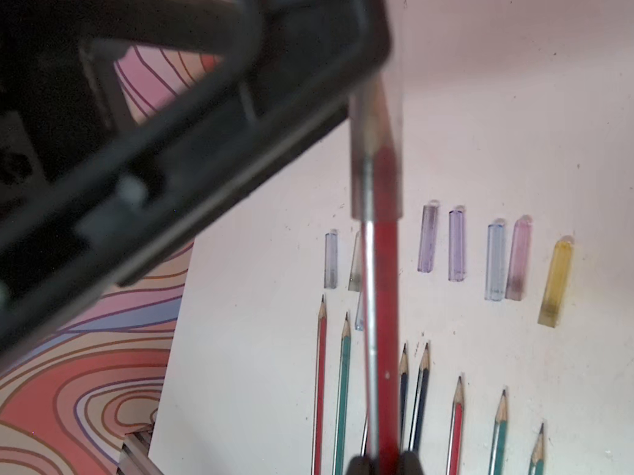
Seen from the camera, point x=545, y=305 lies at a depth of 23 centimetres.
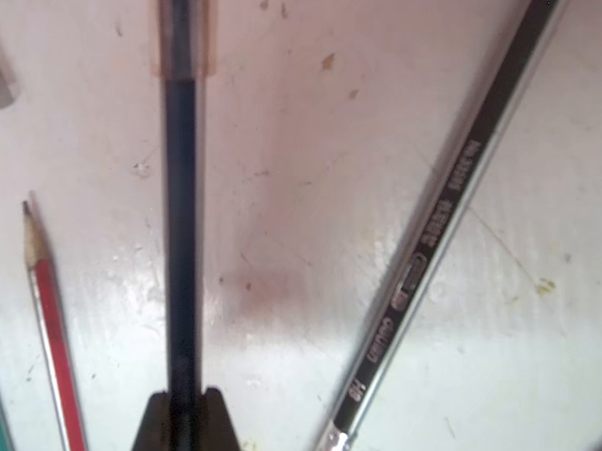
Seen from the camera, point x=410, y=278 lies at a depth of 13 centimetres.
